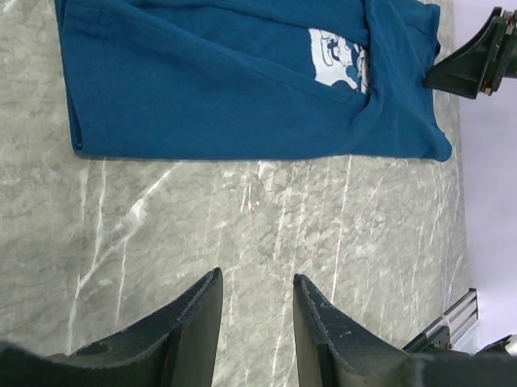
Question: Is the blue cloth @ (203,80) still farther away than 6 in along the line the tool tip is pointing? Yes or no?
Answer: yes

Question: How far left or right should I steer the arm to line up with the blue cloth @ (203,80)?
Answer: left 5.3 cm

